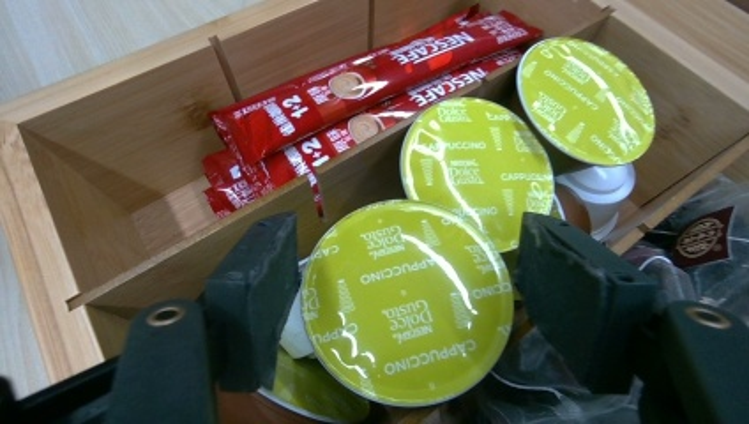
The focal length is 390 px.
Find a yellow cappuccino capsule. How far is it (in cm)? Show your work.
Location: (407, 287)
Opposite edges: (302, 302), (511, 302)
Span in pixels = 511 - 302 = 209 px
True span ≈ 4.6 cm
Depth = focal length · true span / span in pixels = 390 · 4.6 / 209 = 8.6 cm
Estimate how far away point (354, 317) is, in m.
0.092
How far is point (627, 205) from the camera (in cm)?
17.6
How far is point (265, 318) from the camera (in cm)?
7.3
